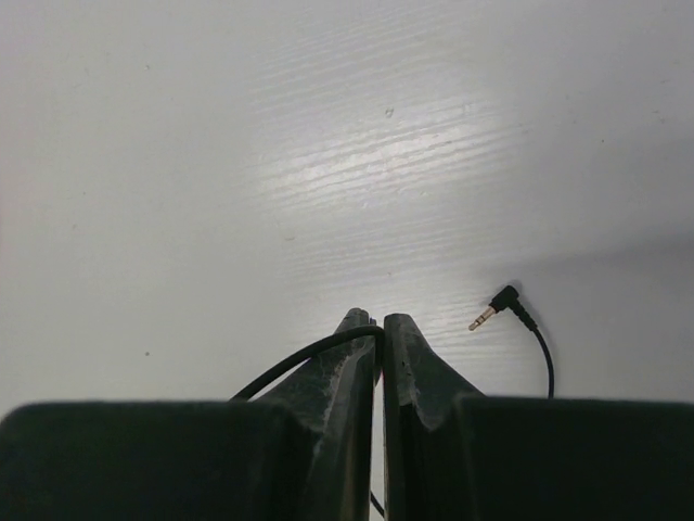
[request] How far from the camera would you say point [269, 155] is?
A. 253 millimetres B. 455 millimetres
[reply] A
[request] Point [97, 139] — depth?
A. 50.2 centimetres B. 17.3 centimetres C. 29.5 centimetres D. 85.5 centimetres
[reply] C
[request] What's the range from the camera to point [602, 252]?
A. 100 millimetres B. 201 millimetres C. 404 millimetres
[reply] B
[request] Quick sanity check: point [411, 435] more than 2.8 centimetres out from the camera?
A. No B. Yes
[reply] B
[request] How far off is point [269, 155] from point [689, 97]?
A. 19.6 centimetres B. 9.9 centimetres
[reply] A
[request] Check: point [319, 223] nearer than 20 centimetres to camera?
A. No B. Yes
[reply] A
